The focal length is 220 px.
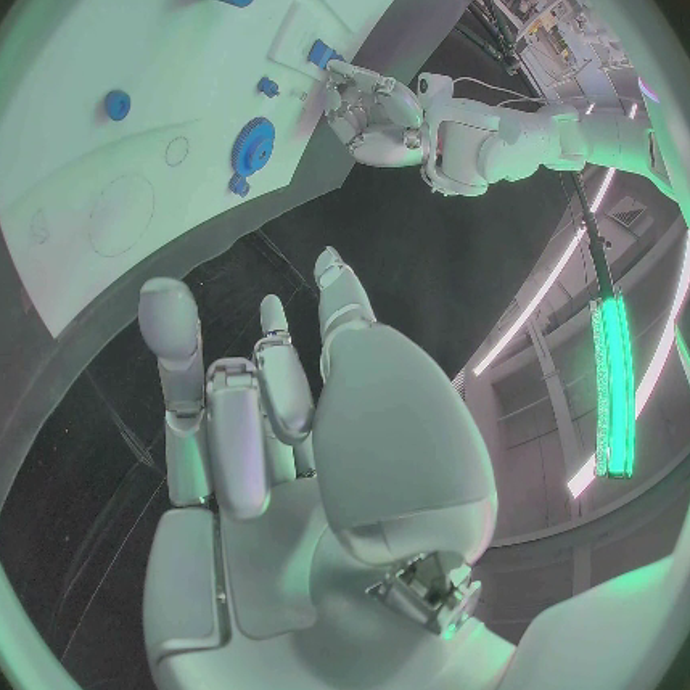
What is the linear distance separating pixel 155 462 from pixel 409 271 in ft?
4.048

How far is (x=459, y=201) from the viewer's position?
2.970ft

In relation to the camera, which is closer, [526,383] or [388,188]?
[388,188]

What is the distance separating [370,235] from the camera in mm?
1014

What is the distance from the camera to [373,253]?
104.4cm

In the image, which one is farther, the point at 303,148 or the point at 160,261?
the point at 303,148

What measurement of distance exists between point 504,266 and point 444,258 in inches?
14.94

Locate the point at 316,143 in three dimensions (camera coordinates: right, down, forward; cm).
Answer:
(-5.0, -30.1, 33.8)

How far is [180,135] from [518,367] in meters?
3.091

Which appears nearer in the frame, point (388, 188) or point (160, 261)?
point (160, 261)

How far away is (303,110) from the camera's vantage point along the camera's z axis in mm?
229

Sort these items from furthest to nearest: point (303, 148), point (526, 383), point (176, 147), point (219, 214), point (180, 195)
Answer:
1. point (526, 383)
2. point (303, 148)
3. point (219, 214)
4. point (180, 195)
5. point (176, 147)

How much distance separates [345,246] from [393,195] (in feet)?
1.024

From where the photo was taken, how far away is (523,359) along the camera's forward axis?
2.140 meters

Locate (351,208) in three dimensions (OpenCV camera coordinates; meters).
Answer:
(0.036, -0.527, 0.969)

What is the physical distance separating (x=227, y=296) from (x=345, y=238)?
598mm

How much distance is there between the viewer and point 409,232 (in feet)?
3.263

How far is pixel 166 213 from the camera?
15.1cm

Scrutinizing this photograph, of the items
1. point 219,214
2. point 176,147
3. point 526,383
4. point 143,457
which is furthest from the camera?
point 526,383

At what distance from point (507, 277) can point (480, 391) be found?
1.394 metres

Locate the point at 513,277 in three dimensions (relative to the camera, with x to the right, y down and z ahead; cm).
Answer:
(98.1, -31.2, 102.3)

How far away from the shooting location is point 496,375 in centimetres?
231.5

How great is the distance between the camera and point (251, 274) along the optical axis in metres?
0.796
